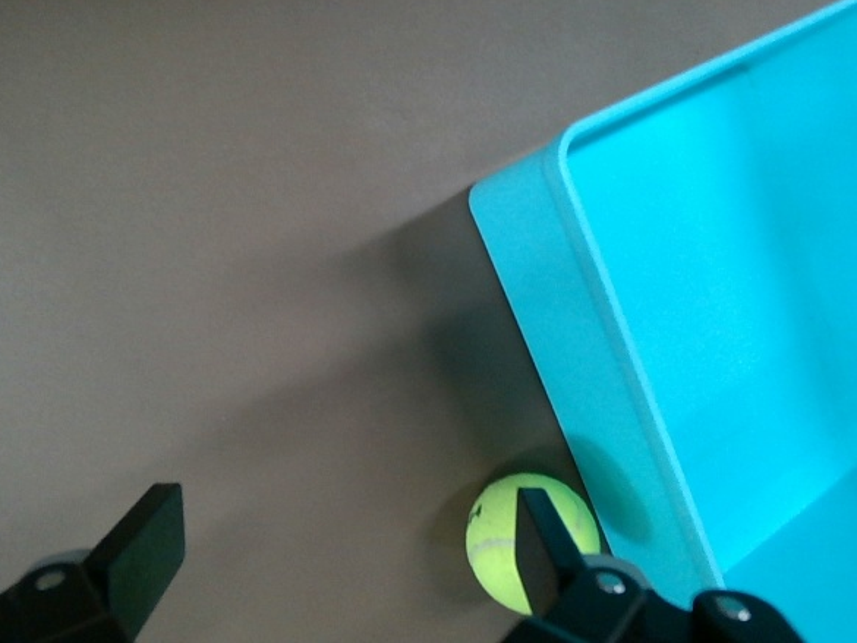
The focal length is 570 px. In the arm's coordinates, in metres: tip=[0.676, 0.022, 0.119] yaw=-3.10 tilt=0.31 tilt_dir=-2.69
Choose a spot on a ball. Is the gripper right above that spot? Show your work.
Ball: at (494, 538)
Going straight down, the gripper lands at: (298, 415)
Gap right in the picture ≈ 0.089 m
Gap up in the picture ≈ -0.059 m
Picture right, in the arm's axes = (cos(yaw), sin(yaw)) = (cos(-3.10), sin(-3.10)) = (-0.999, -0.042)
Picture up, in the arm's axes = (-sin(yaw), cos(yaw)) = (0.042, -0.999)
Move = gap right * picture right + gap up * picture up = 0.089 * (-0.999, -0.042) + (-0.059) * (0.042, -0.999) = (-0.091, 0.055) m
Goal = tip + move = (0.676, 0.022) + (-0.091, 0.055) = (0.585, 0.077) m
Length of the move = sqrt((-0.091)^2 + 0.055^2) = 0.106 m
Lined up (within 0.02 m)? 0.106 >= 0.02, so no
